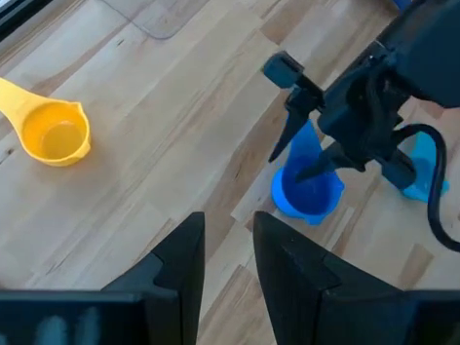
**Question:** If you removed whichever of the yellow cup located at (49, 121) or the blue cup located at (306, 200) is further left in the image, which would remain?
a: the blue cup b: the yellow cup
**Answer:** a

**Question:** If the photo is trimmed a little at a time from the top, which of the blue cup located at (306, 200) or the yellow cup located at (49, 121) gets cut off first?
a: the blue cup b: the yellow cup
**Answer:** b

**Question:** Would a small pan to the right move the blue cup located at (306, 200) closer to the edge of the picture?
a: no b: yes
**Answer:** a

